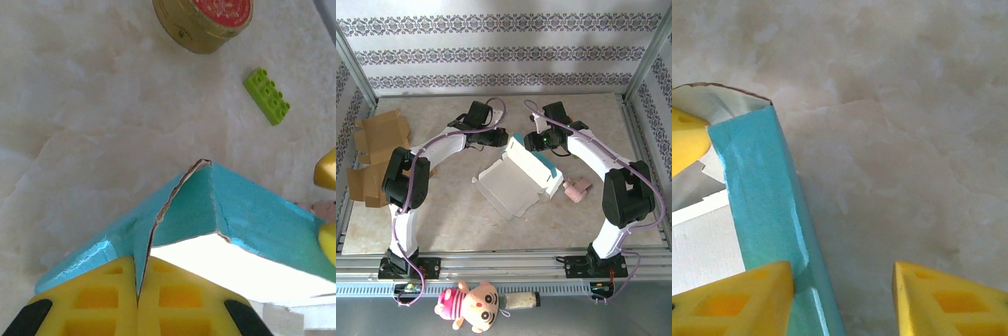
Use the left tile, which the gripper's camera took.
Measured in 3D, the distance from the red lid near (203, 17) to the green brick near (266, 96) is 12 cm.
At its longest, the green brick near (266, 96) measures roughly 6 cm.
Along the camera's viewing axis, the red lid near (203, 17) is 24 cm out.
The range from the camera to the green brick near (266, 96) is 31 cm.
